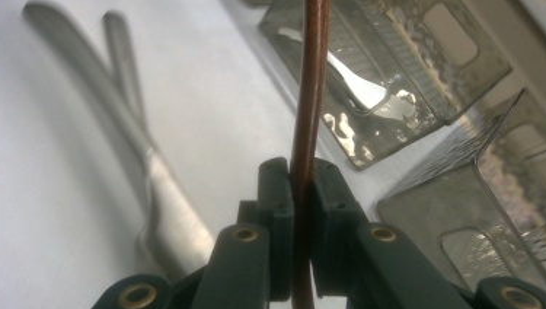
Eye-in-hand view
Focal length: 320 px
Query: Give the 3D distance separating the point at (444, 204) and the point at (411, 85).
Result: Roughly 0.078 meters.
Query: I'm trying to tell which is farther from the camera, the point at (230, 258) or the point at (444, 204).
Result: The point at (444, 204), I'd say.
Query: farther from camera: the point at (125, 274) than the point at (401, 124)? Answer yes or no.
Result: No
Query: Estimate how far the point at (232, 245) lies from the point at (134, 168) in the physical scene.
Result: Around 0.109 meters, point to point.
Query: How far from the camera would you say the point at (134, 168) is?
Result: That's 0.155 meters.
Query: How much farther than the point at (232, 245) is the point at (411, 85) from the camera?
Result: Just about 0.134 meters.
